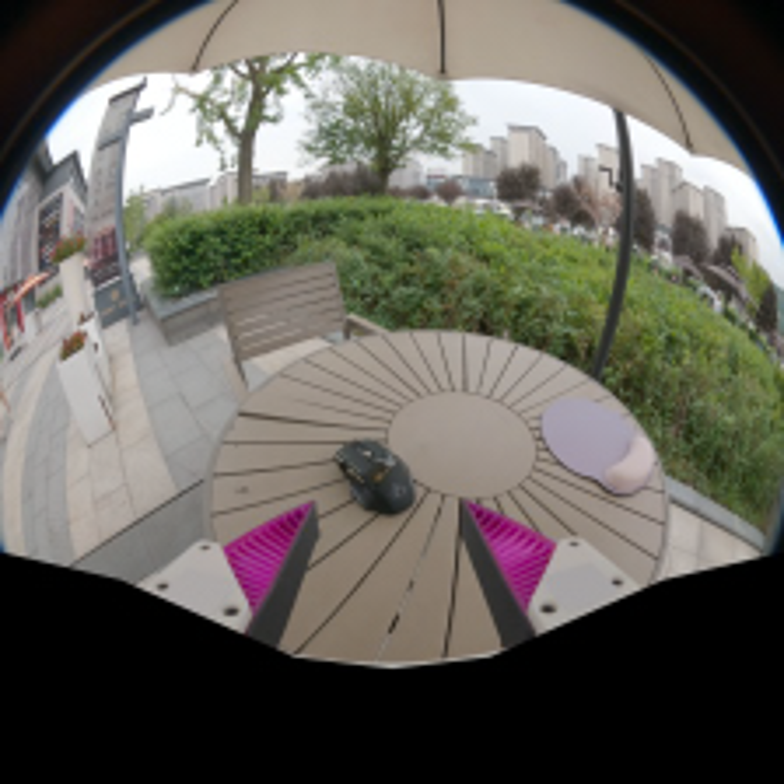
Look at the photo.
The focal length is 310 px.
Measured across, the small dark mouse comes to 0.076 m.
